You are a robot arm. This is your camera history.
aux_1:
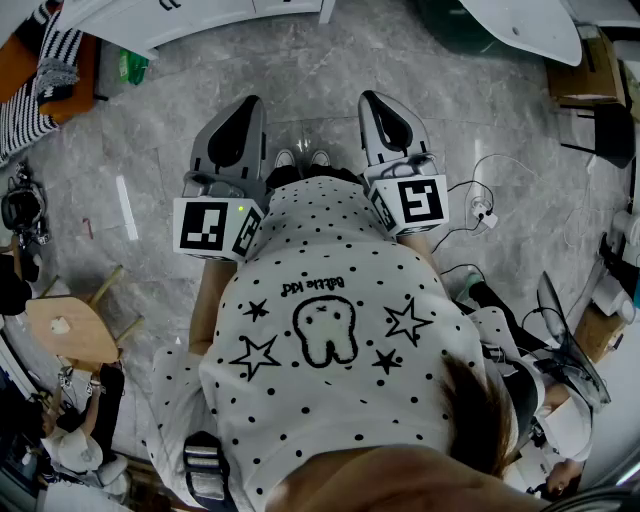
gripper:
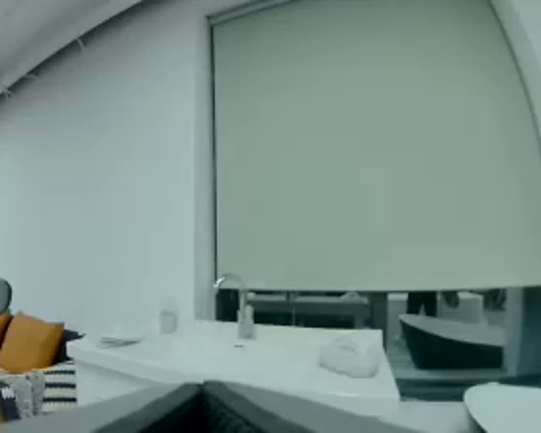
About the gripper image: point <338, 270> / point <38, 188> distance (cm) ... 180
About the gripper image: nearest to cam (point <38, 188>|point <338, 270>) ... point <338, 270>
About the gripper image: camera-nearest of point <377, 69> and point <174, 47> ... point <377, 69>
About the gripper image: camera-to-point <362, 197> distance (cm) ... 113
